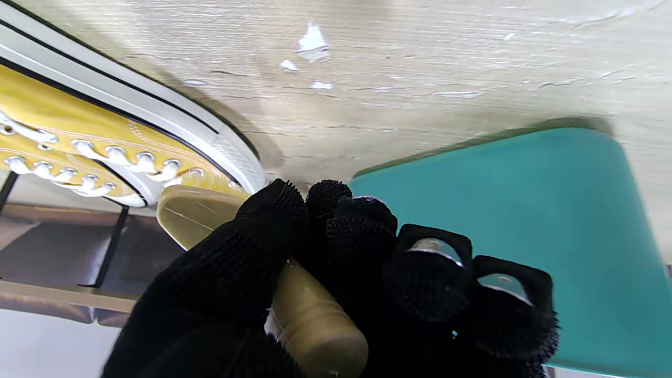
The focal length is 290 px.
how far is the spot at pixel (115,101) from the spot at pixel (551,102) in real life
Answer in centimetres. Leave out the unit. 27.2
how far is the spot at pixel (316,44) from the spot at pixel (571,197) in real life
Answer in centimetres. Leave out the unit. 17.4
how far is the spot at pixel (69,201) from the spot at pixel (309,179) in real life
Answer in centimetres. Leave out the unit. 56.5
